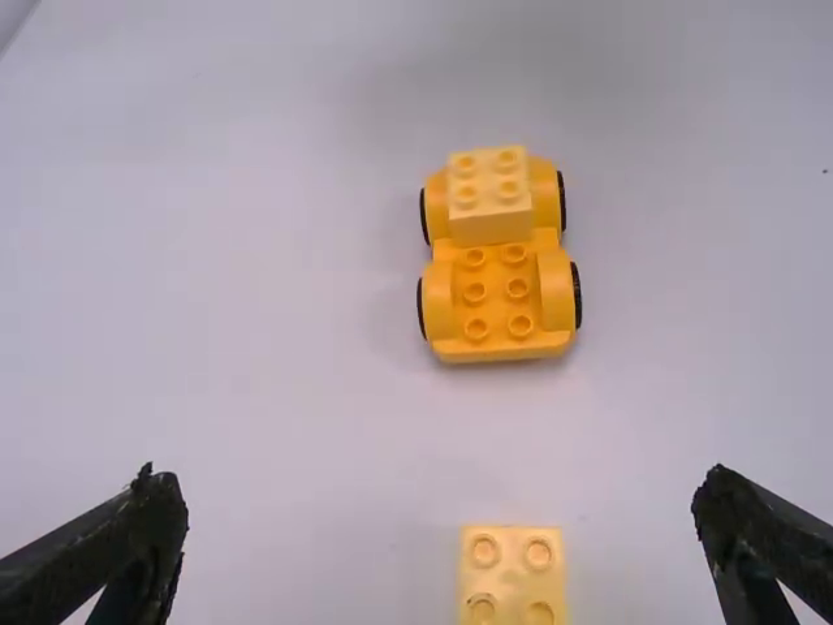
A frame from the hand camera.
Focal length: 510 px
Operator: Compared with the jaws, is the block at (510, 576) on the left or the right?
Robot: Right
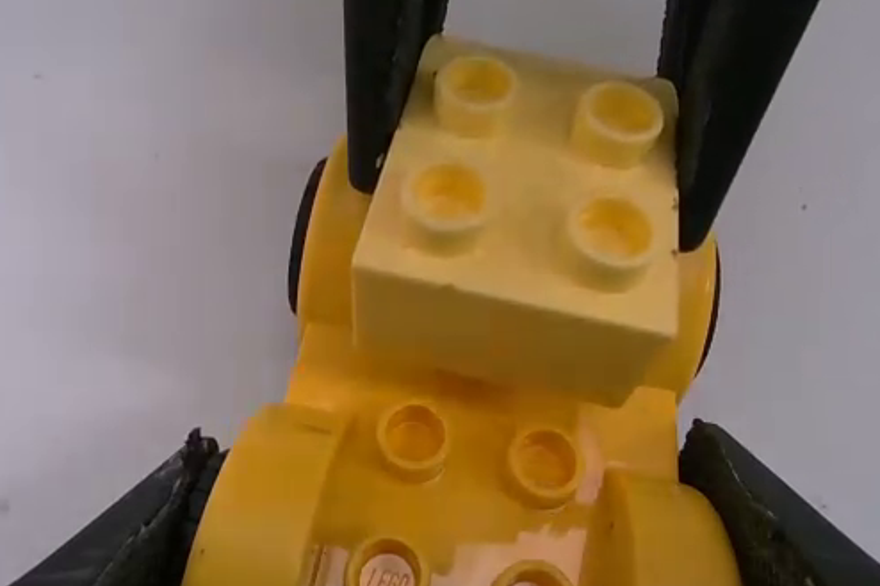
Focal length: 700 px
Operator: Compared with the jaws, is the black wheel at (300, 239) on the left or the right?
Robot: Left
